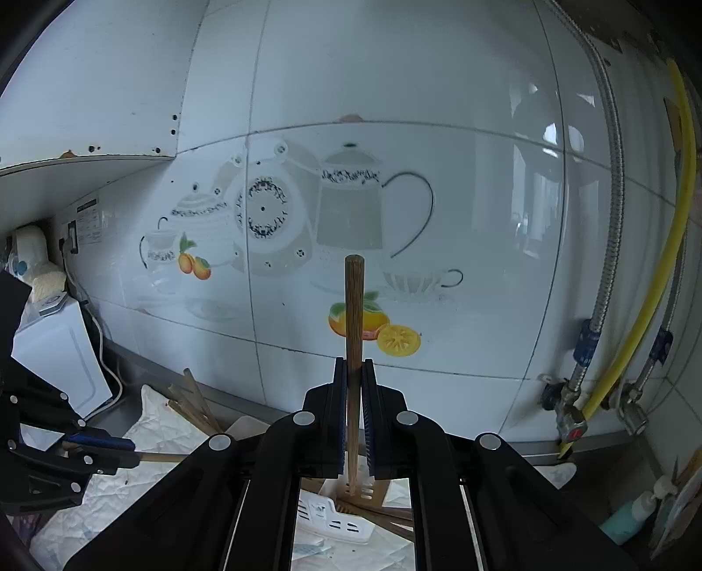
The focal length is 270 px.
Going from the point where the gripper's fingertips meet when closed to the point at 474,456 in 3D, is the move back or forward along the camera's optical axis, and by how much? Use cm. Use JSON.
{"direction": "back", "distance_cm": 6.8}

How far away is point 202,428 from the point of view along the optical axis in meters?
0.223

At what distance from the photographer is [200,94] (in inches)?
9.19

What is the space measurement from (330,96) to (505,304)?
0.270m

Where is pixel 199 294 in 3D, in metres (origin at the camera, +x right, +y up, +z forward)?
(-0.206, 0.005, 0.328)

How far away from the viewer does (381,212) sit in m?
0.241

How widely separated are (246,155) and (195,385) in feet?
0.805

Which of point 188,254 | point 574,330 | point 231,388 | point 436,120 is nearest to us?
point 436,120

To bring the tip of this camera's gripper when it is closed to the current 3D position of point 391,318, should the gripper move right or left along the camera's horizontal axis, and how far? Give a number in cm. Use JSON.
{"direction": "right", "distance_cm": 4.0}

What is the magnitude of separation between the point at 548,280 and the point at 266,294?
306mm

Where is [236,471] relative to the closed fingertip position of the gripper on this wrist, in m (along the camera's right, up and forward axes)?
(-0.032, -0.011, -0.071)

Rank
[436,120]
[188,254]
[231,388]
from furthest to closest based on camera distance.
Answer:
[231,388] > [188,254] > [436,120]

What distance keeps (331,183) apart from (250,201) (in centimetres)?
9.4

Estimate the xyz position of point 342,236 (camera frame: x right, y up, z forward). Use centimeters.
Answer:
(-0.8, 6.0, 25.7)

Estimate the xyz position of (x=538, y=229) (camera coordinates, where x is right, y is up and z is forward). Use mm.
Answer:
(179, 66, 206)

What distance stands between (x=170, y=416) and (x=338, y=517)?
1.218ft

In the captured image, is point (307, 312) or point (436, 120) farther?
point (307, 312)

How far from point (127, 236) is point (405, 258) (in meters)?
0.451

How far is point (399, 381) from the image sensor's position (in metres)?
0.295

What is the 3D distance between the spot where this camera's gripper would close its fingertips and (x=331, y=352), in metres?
0.179

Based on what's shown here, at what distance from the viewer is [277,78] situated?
213 millimetres

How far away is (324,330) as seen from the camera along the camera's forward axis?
0.972 feet

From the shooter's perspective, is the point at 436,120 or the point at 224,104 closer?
the point at 436,120

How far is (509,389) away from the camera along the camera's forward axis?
0.265 m

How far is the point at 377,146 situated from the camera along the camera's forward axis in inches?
8.68

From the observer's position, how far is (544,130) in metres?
0.170

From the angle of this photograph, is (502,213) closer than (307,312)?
Yes
